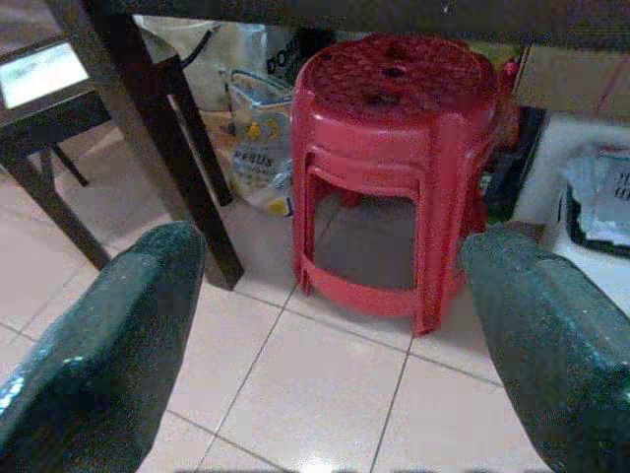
Prompt: Point to the red stools. Answer 'N/A' if you can't see it.
Response: 394,168

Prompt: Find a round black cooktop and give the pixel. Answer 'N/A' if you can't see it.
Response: N/A

Prompt: The spot at 343,151 or the spot at 551,353: which one is nearer the camera?
Response: spot at 551,353

Prompt: How far does the spot at 394,102 lie from the point of view of this shot (metres)? No need to be exact.
Response: 0.53

